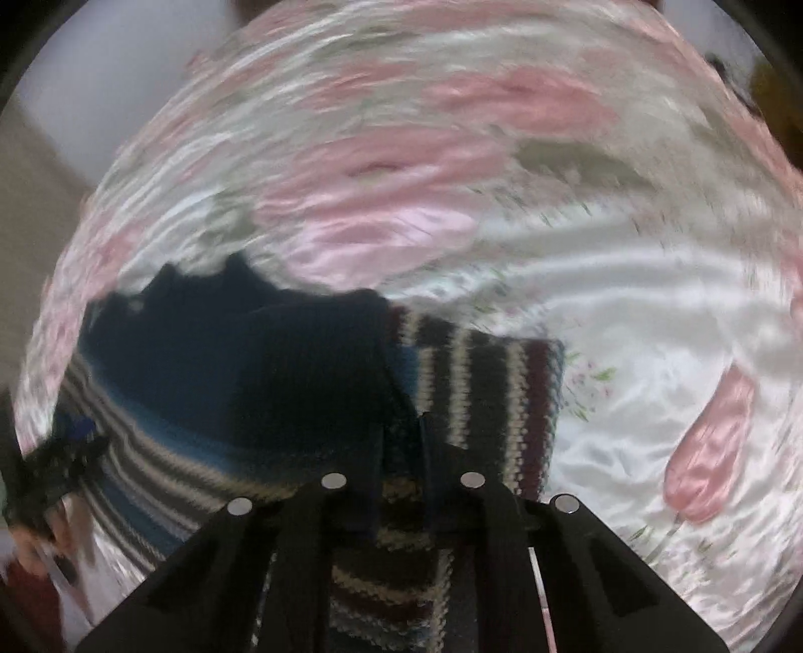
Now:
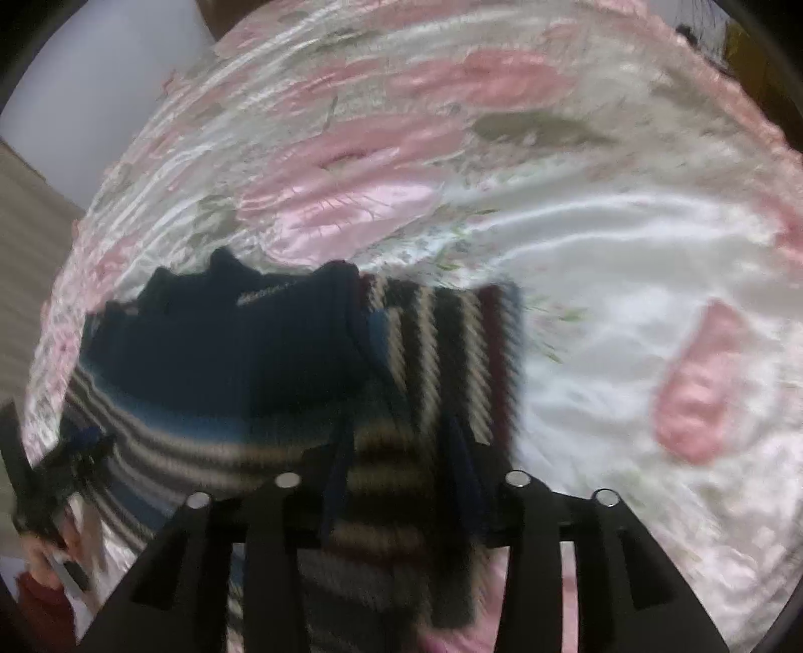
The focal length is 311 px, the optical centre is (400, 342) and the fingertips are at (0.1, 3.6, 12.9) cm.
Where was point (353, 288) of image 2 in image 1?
[383, 320]
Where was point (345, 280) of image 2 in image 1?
[375, 311]
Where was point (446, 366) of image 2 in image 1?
[478, 415]
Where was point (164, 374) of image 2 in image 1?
[168, 381]
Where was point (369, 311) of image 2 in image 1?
[399, 346]
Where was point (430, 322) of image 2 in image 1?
[463, 366]
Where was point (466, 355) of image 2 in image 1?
[505, 410]
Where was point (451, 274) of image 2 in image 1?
[488, 317]
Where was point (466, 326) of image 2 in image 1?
[508, 379]
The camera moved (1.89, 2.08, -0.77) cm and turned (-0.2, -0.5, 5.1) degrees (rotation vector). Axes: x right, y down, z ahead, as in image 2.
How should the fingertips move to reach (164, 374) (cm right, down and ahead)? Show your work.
Match in image 1: (168, 381)
Lens distortion: too large to triangulate
Depth: about 20.5 cm
Right of the camera: about -19.9 cm
Down from the camera: about 2.7 cm
From the fingertips = (right, down, depth) - fingertips = (-19.9, 2.7, 20.5) - (0.1, 3.6, 12.9) = (-20.0, -0.9, 7.6) cm
Is that point where the fingertips would close? no
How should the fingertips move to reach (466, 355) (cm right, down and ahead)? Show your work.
Match in image 1: (505, 410)
Lens distortion: small
With the camera's turn undone = (505, 410) rotated by (0.2, 0.5, -5.1) degrees = (514, 399)
Parallax in x = 514 - 466 = 48 px
Pixels from centre = 514 - 400 = 114 px
Depth = (focal length * move right - pixels from centre * move ahead) / parallax = (311 * 1.89 - 114 * (-0.77)) / 48 = (587.79 - (-87.78)) / 48 = 675.57 / 48 = 14.1 cm
Right of the camera = (x - centre x) * depth / focal length = (466 - 400) * 14.1 / 311 = 3.0 cm
Down from the camera = (y - centre y) * depth / focal length = (355 - 342) * 14.1 / 311 = 0.6 cm
From the fingertips = (right, down, depth) - fingertips = (3.0, 0.6, 14.1) - (0.1, 3.6, 12.9) = (2.9, -3.0, 1.2) cm
Is that point where the fingertips would close? no
